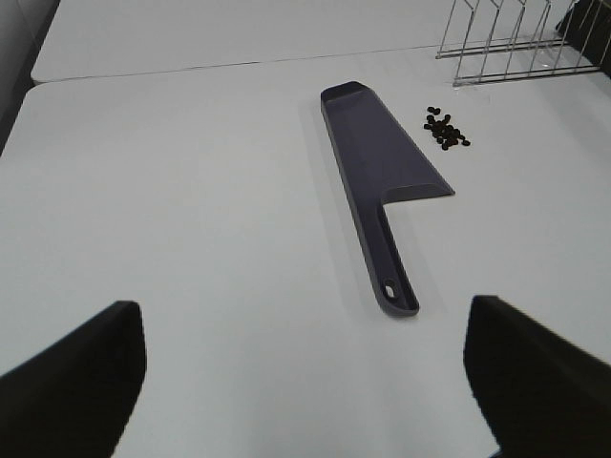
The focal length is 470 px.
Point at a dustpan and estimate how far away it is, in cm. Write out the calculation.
Position in the image: (382, 191)
Edge pixels: (349, 208), (445, 180)
Size in pixels = √((445 − 349)² + (208 − 180)²) = 100 px
Physical size ≈ 11.1 cm
Distance from the camera = focal length × physical size / size in pixels = 470 × 11.1 / 100 = 52.2 cm
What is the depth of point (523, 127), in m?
0.564
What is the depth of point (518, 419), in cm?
9.8
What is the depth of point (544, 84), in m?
0.625
